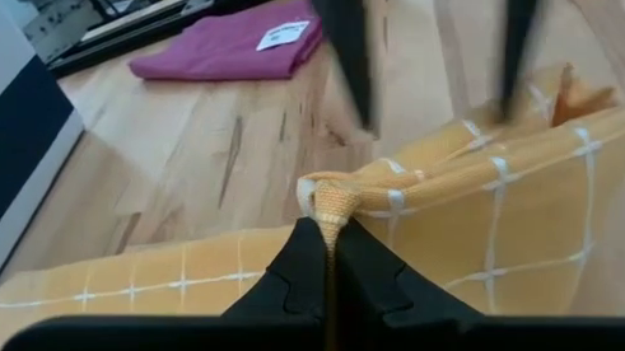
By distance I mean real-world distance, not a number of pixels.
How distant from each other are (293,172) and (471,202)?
0.166 meters

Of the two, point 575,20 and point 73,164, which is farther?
point 73,164

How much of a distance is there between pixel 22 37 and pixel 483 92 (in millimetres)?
388

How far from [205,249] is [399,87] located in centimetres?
17.1

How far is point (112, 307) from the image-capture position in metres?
0.238

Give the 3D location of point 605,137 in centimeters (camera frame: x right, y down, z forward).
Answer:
(8.5, -1.1, 12.5)

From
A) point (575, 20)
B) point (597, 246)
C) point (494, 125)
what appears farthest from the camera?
point (575, 20)

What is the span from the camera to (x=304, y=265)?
0.252ft

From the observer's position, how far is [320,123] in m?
0.297

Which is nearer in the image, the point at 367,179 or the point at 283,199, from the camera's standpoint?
the point at 367,179

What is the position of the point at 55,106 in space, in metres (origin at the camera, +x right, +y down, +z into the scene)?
(-0.257, -0.069, 0.392)

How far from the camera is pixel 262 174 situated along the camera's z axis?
0.280 metres

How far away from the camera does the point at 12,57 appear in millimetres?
337

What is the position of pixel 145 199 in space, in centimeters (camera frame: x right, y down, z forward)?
(-12.9, 1.8, 31.0)

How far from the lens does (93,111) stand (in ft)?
1.559

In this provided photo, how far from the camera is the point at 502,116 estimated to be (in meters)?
0.134

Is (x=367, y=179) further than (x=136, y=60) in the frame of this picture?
No

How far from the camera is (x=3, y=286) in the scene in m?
0.282

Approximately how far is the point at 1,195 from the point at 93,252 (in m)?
0.104

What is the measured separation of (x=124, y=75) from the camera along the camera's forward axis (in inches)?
20.45

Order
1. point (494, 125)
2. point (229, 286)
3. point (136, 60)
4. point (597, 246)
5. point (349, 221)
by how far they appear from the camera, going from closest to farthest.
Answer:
point (349, 221) → point (494, 125) → point (597, 246) → point (229, 286) → point (136, 60)

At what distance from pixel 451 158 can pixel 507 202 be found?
0.019 metres

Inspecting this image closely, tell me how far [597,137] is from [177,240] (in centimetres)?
22.6
